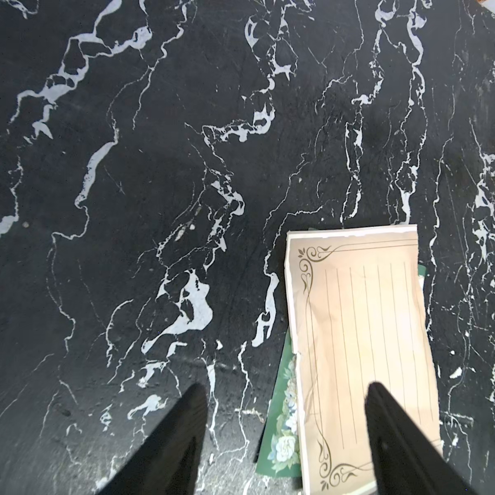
In this image, how far are the gripper's fingertips from the green floral sheet seen at (285,411)? I need it in inches. A rough figure will do. Digits only.

5

